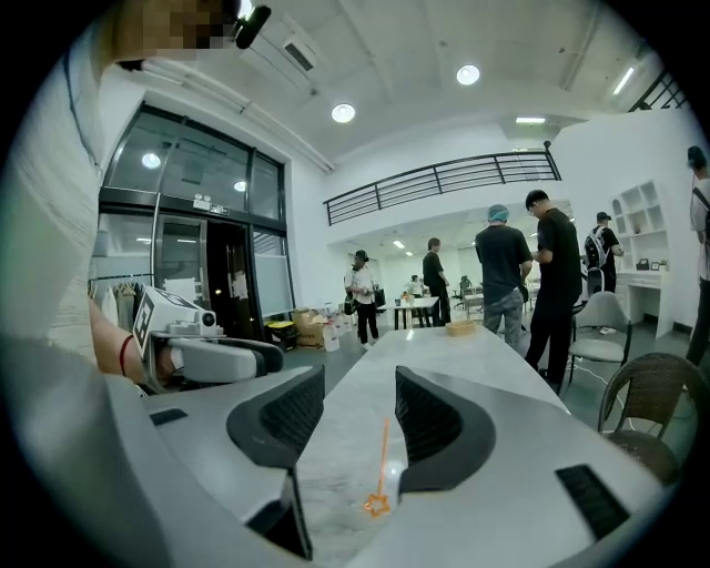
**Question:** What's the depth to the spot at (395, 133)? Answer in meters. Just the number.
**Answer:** 3.40

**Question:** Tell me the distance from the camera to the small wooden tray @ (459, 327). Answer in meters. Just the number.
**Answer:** 0.83

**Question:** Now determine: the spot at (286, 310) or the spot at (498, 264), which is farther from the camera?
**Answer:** spot at (286, 310)

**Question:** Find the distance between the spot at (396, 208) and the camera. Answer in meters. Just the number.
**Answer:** 3.54

